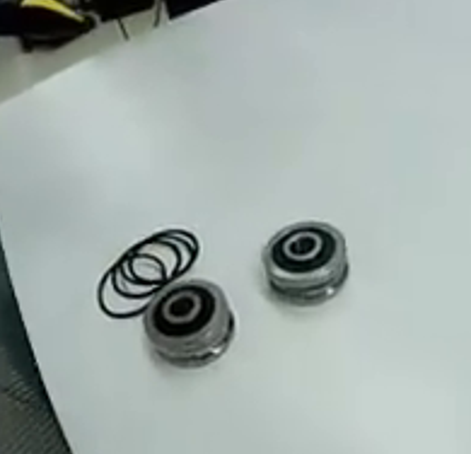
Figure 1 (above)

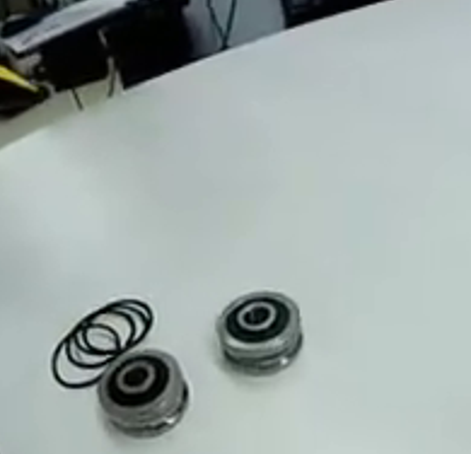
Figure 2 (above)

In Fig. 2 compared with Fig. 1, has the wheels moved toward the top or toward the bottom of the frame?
Toward the bottom
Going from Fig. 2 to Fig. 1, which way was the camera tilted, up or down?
Down
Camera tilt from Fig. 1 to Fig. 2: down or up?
Up
